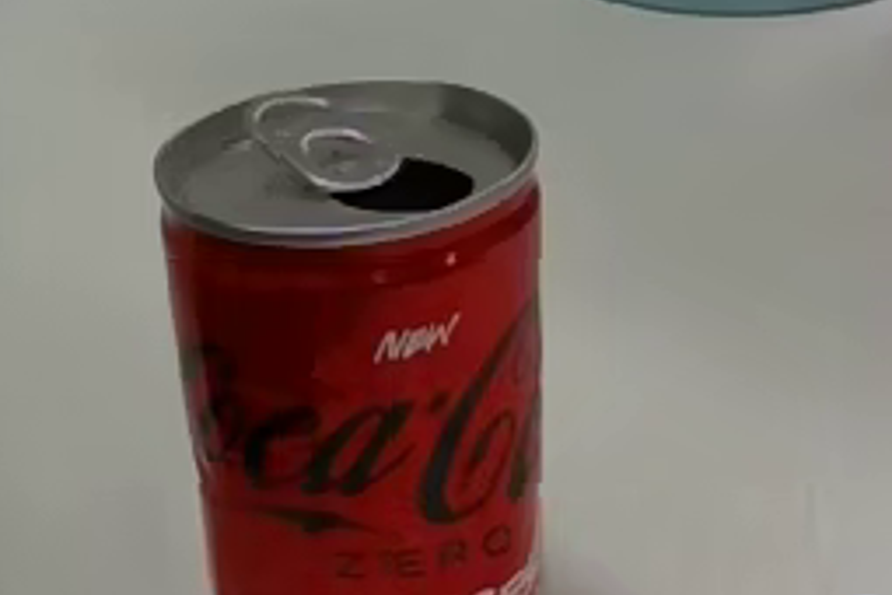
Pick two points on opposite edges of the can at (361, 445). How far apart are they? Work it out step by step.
True size ≈ 4.9 cm
Endpoints: (196, 458), (541, 433)
Apparent size = √((541 − 196)² + (458 − 433)²) = 346 px
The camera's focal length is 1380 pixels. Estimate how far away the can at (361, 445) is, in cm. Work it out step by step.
Distance = focal length × true size ÷ apparent size = 1380 × 4.9 ÷ 346 = 19.5 cm
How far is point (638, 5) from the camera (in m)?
0.55
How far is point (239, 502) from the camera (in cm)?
19.1
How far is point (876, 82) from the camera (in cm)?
46.5
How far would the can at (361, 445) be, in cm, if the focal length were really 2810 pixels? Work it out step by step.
Distance = focal length × true size ÷ apparent size = 2810 × 4.9 ÷ 346 = 39.8 cm
